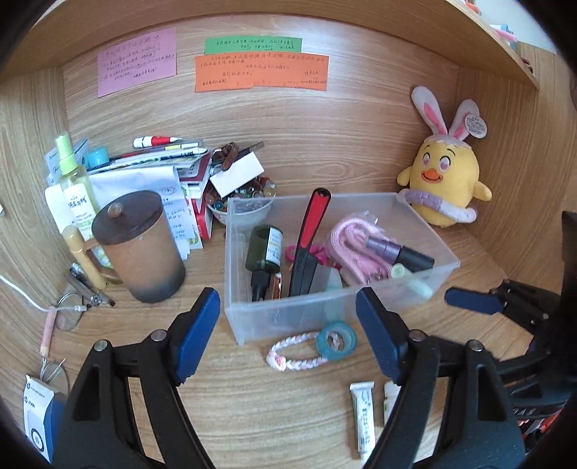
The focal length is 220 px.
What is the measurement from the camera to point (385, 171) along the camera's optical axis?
431 millimetres

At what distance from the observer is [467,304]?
0.452 feet

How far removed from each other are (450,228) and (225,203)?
0.441 metres

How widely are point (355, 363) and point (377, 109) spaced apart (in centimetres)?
40.4

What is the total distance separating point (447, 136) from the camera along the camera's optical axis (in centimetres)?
31.5

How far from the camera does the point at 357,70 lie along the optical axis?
0.290 m

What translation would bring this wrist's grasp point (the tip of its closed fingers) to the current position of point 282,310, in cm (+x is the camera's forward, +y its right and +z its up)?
(4.2, -0.4, -2.8)

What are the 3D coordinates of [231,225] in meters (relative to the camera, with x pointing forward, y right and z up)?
(0.237, -0.062, 0.009)

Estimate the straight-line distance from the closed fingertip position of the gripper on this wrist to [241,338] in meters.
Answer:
0.104

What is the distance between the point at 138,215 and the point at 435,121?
0.504 m

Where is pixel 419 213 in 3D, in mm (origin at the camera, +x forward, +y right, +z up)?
(374, 254, 39)

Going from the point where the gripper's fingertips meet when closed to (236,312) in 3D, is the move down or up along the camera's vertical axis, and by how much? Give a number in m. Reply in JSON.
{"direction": "down", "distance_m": 0.026}

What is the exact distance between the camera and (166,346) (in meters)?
0.065

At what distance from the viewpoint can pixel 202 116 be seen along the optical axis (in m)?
0.295

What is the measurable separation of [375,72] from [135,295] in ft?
1.649

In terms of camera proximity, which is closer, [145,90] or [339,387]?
[339,387]

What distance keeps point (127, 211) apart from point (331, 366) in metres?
0.262

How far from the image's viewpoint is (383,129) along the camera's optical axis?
0.370m

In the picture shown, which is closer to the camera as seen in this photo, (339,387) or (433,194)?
(339,387)

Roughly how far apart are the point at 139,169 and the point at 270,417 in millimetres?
278

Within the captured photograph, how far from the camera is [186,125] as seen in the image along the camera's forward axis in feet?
0.974

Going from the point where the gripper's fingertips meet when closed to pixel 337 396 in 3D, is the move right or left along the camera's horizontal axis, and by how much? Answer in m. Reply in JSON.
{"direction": "right", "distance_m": 0.047}

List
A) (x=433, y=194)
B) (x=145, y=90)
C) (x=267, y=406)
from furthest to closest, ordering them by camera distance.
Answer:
(x=433, y=194) > (x=145, y=90) > (x=267, y=406)

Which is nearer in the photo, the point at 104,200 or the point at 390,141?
the point at 104,200

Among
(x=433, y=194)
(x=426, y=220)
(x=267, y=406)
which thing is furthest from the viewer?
(x=426, y=220)

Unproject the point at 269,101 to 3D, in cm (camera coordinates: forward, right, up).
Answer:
(30.6, -2.9, 20.8)

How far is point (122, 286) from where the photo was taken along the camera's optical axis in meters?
0.244
